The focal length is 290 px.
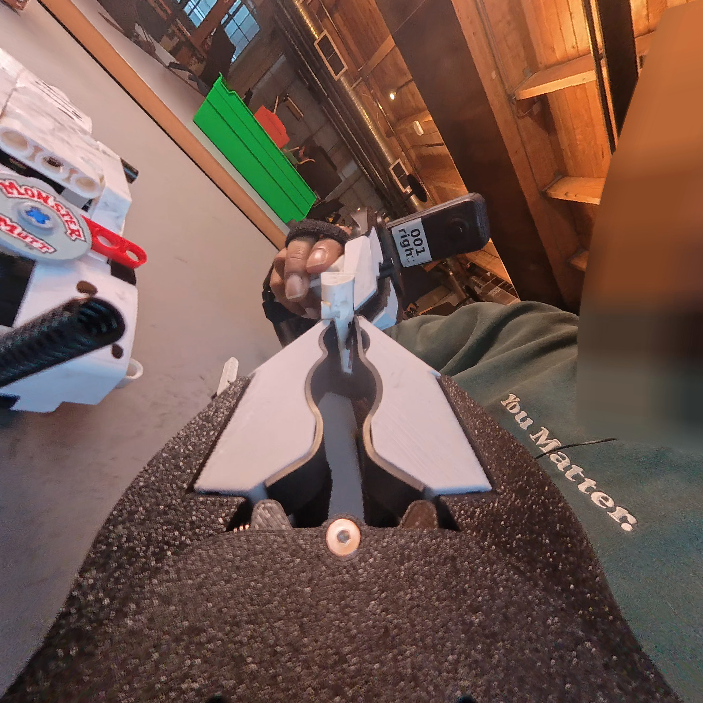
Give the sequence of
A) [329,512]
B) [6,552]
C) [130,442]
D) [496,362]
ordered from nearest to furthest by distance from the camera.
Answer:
[6,552]
[130,442]
[329,512]
[496,362]

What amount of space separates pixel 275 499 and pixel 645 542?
0.845 ft

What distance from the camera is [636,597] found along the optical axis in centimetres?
17.8

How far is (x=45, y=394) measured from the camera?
0.079m

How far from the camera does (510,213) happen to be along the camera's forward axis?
4.097 metres

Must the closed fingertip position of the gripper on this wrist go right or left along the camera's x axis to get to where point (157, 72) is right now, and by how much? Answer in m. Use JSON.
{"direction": "left", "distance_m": 0.416}

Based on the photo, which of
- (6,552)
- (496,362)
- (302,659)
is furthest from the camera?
(496,362)

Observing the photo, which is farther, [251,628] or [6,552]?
[6,552]

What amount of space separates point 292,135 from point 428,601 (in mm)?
6156

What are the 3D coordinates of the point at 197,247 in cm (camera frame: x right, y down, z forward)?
(-17.6, -11.9, 33.6)

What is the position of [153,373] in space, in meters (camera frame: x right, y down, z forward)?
(-0.120, 0.013, 0.178)

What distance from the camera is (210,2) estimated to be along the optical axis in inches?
146.16

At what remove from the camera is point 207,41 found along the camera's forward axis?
3.656 meters

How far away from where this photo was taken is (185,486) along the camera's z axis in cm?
6.4

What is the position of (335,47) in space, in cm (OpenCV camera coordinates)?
(-25.2, -481.9, 467.5)

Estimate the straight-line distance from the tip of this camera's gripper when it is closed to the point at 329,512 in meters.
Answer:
0.160

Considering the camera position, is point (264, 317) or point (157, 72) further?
point (157, 72)

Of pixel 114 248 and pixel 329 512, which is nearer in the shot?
pixel 114 248

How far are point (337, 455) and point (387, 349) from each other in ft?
0.707

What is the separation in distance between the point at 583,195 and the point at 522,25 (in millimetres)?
1787

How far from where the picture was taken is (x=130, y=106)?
1.485ft

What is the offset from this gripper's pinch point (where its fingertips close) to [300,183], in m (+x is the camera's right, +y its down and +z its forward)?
(-0.121, -0.380, 0.541)

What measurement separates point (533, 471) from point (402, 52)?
472.1 cm

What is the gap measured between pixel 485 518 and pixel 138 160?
0.487 m

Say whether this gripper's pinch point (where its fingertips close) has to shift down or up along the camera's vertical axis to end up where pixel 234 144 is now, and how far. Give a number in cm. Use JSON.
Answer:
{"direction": "up", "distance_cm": 43.2}

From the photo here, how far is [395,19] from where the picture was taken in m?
3.096

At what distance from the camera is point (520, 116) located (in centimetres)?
339.4
